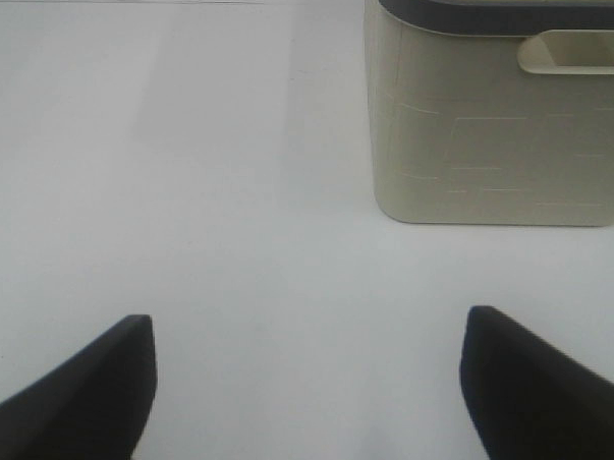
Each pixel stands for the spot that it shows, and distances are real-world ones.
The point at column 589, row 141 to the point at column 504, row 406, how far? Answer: roughly 30cm
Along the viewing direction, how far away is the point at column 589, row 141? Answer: roughly 34cm
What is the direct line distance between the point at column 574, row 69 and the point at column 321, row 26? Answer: roughly 40cm
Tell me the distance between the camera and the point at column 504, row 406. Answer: roughly 10cm
